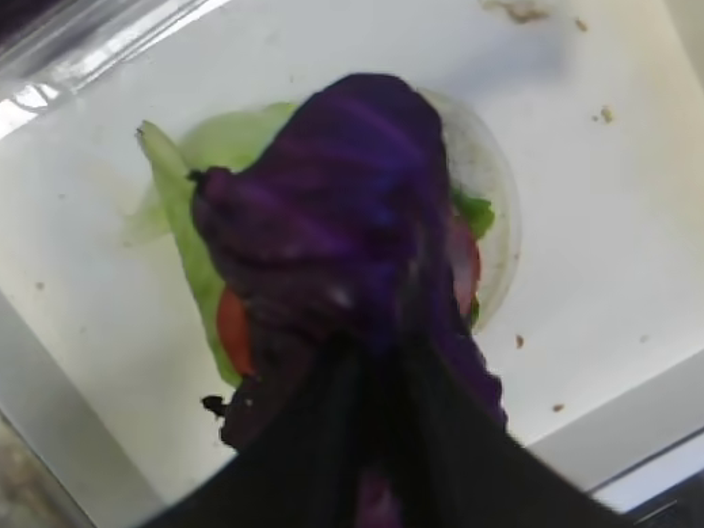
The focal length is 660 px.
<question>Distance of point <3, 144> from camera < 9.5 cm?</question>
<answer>no</answer>
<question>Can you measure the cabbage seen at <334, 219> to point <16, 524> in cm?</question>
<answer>about 18.9 cm</answer>
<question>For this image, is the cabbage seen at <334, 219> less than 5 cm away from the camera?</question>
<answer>no</answer>
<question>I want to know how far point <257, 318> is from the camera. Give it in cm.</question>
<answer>about 12.5 cm</answer>
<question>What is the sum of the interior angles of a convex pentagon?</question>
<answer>540 degrees</answer>
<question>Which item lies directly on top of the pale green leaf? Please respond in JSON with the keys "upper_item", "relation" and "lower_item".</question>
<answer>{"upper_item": "dark purple leaf", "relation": "on", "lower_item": "pale green leaf"}</answer>
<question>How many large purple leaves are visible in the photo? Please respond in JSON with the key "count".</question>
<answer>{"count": 1}</answer>
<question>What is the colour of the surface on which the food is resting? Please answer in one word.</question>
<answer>White</answer>
